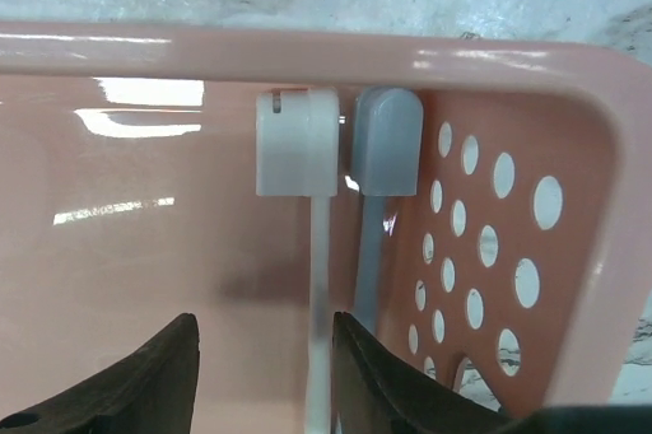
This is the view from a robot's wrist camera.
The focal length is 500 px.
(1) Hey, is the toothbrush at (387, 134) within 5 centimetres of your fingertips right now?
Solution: No.
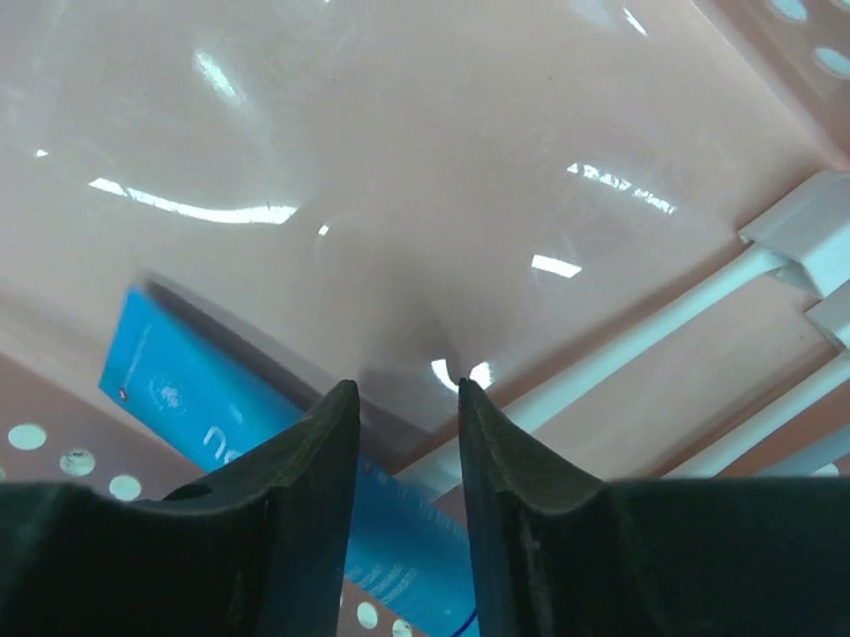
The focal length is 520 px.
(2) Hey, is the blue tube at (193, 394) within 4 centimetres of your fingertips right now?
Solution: No.
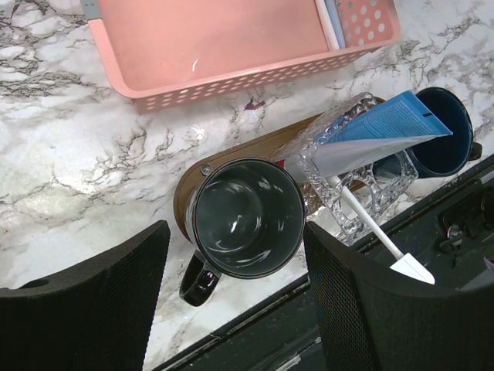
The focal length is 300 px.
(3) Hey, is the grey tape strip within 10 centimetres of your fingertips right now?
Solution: No.
